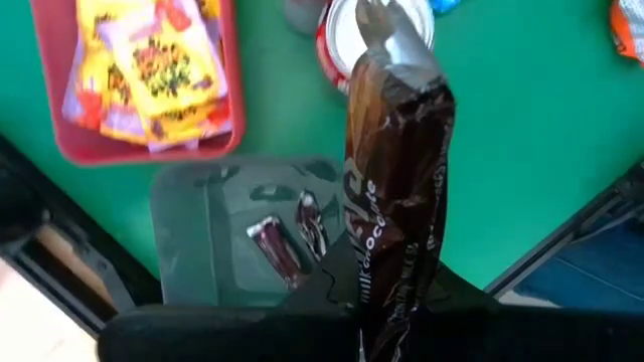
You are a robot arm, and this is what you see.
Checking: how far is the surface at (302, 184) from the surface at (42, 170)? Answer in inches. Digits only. 9.4
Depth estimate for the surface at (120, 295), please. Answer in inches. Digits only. 11.2
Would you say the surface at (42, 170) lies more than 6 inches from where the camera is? yes
